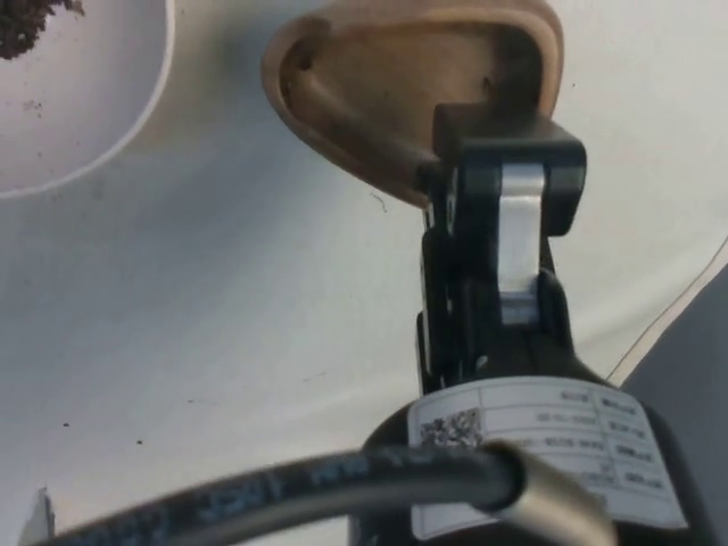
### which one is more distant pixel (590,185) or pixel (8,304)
Pixel (590,185).

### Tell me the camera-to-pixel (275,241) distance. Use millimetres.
348 millimeters.

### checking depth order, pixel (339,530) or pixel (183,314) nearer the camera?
Pixel (183,314).

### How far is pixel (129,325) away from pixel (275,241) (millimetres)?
88 millimeters.

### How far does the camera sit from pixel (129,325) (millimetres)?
357 millimeters.

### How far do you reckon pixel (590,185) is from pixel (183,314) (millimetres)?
234 millimeters.

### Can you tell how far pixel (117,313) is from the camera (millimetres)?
349 millimeters.

